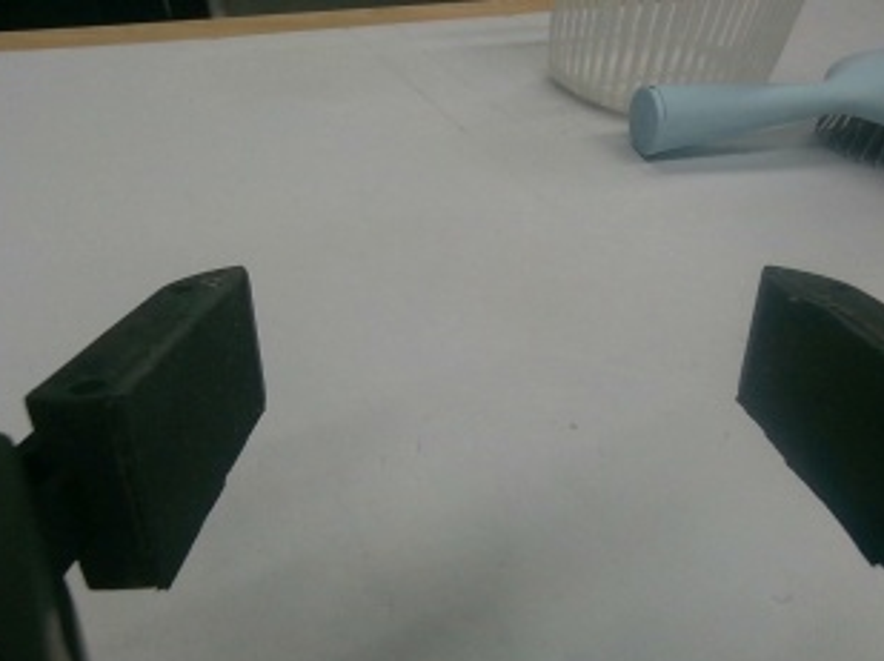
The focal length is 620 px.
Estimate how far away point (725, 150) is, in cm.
31.1
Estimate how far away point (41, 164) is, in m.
0.24
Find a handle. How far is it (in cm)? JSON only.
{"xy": [682, 115], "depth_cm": 27.6}
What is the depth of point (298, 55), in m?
0.35
